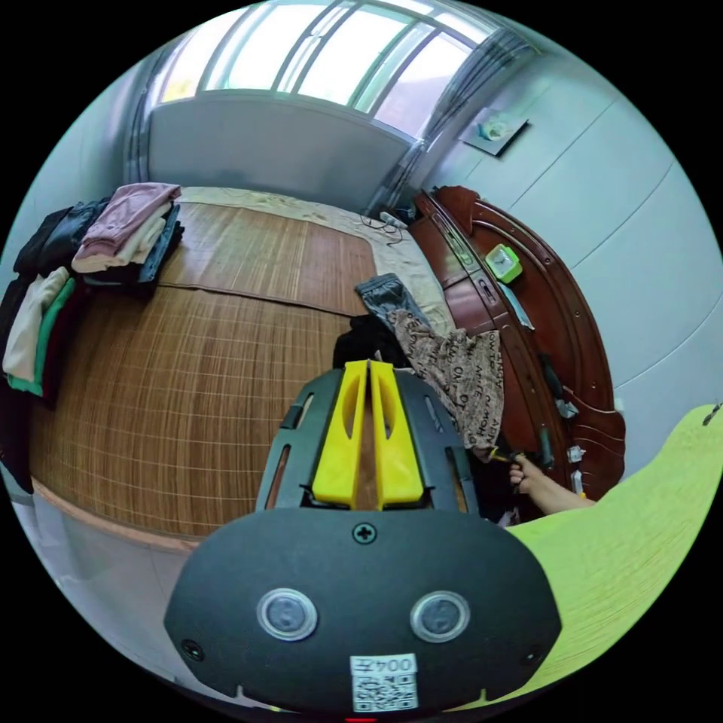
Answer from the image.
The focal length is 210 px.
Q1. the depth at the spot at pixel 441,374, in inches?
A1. Approx. 32.3 in

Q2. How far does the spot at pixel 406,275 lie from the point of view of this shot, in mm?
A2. Approx. 1135 mm

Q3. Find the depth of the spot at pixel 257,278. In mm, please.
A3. Approx. 707 mm

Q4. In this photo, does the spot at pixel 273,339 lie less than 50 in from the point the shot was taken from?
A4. Yes

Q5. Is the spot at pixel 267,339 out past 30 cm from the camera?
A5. Yes

